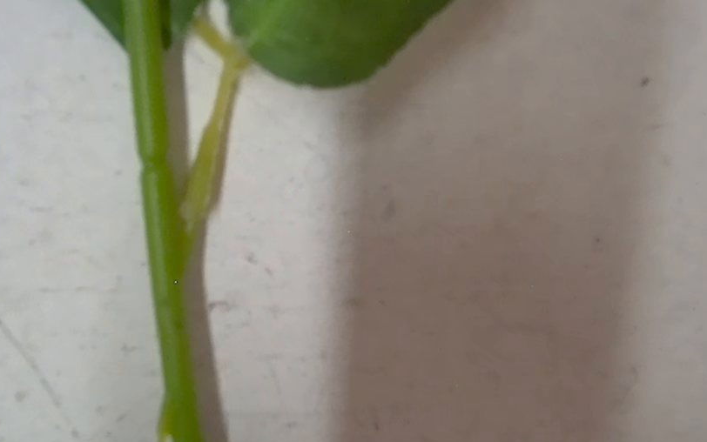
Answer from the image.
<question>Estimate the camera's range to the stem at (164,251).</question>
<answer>around 80 millimeters</answer>
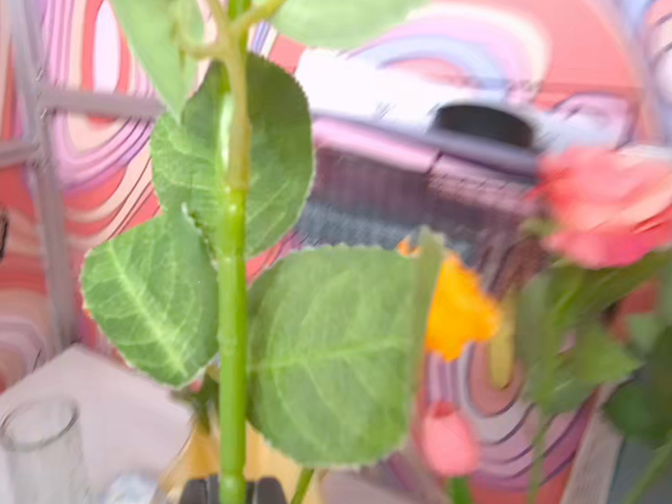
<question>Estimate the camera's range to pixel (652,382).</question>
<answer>around 369 millimeters</answer>
